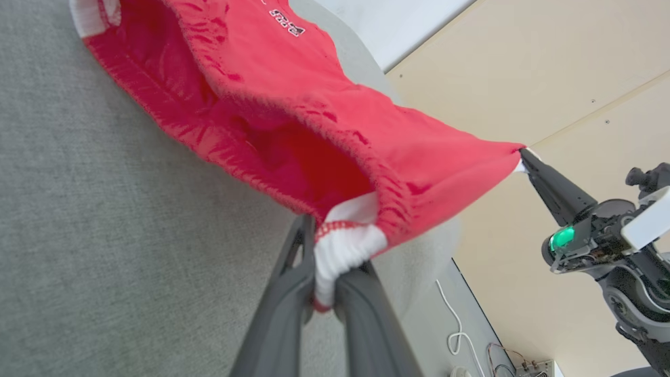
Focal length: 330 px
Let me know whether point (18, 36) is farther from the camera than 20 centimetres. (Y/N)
N
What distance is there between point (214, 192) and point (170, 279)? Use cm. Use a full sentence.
In the real scene, point (214, 192) and point (170, 279) are separated by 4.8 centimetres, point to point.
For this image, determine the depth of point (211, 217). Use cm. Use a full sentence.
Point (211, 217) appears at a camera distance of 15.5 centimetres.
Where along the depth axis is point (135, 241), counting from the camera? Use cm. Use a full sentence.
Relative to the camera, point (135, 241) sits at a depth of 12.6 centimetres.
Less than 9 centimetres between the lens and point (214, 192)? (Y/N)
N
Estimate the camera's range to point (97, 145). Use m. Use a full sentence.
Along the camera's viewing axis, point (97, 145) is 0.129 metres out.
